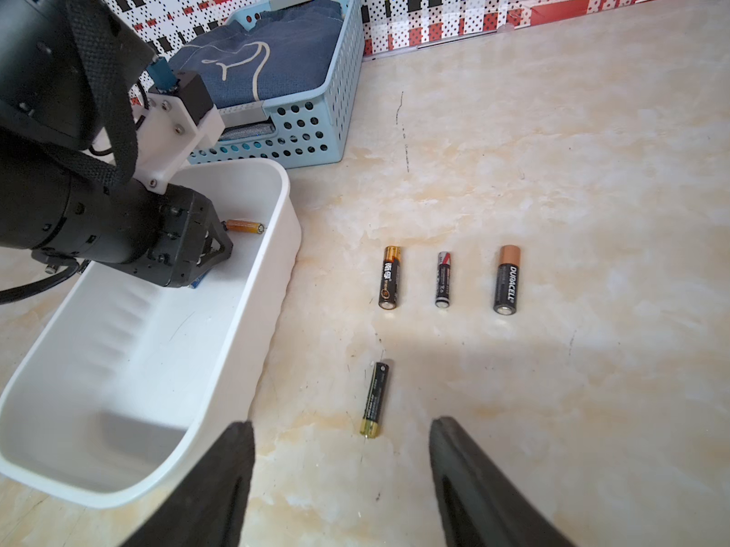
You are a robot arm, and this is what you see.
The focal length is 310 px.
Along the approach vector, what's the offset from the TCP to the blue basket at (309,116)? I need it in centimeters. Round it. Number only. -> 28
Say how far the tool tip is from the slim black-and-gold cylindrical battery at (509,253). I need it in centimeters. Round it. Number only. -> 20
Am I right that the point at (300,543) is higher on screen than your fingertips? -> no
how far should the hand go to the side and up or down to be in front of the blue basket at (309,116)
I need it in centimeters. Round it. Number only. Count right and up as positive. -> [-3, +8]
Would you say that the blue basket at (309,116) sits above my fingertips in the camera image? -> yes
